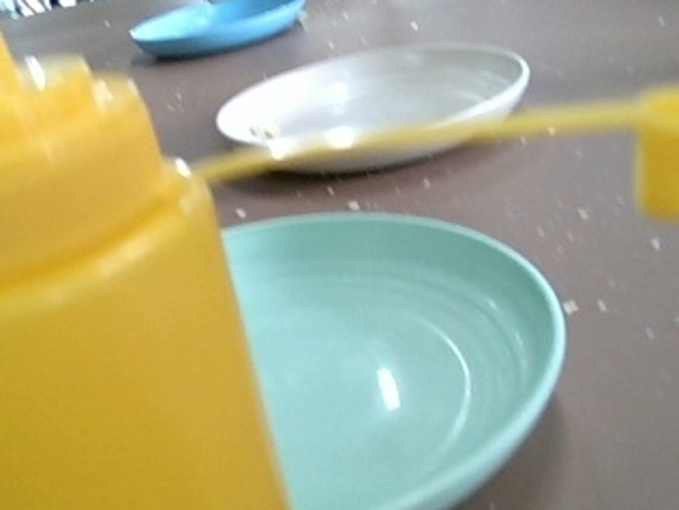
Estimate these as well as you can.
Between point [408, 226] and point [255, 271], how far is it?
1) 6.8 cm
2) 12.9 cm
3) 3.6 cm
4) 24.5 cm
1
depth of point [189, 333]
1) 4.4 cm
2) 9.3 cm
2
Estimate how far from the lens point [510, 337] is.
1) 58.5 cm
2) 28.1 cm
2
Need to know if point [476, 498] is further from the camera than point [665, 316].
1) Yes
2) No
2
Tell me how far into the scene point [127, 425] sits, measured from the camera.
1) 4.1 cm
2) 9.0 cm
2
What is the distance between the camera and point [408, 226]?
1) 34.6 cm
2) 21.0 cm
1
